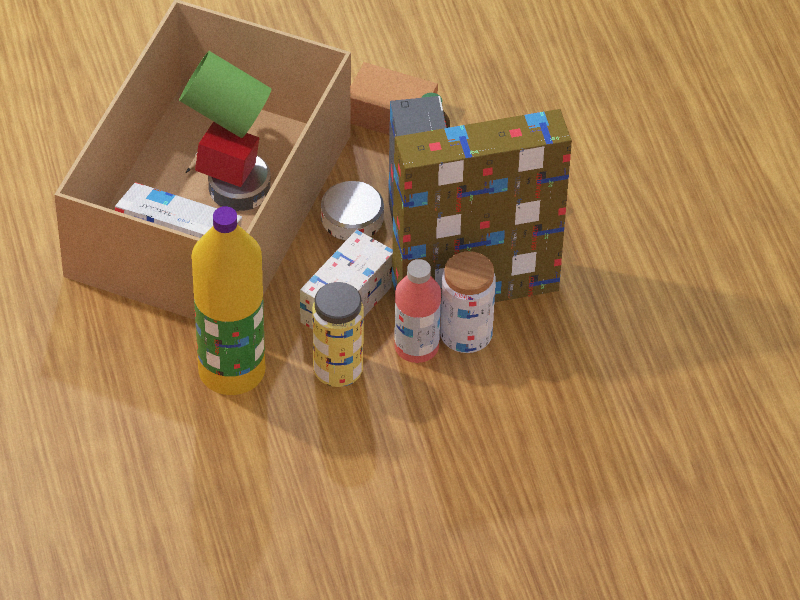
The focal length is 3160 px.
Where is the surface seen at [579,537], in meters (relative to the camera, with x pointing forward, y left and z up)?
(3.987, -0.226, -0.299)

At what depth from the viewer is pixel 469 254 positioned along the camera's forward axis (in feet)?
13.43

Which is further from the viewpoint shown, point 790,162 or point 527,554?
point 790,162

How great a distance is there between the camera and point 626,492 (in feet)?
13.22

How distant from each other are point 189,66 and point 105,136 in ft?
0.82

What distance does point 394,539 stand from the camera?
3.98 m

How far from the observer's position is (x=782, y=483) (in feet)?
13.26

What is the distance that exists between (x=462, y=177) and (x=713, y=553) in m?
0.57

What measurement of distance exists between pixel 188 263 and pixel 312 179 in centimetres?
26.2

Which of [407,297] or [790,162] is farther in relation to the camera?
[790,162]

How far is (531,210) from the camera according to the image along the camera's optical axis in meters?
4.08

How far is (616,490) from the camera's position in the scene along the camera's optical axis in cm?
403.3

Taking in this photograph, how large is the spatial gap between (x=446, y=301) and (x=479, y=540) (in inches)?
12.80

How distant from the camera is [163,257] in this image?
411.6 centimetres

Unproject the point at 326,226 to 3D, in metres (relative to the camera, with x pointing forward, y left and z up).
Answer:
(4.281, 0.099, 0.099)

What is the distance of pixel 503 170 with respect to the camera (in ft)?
13.15

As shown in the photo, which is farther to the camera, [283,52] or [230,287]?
[283,52]
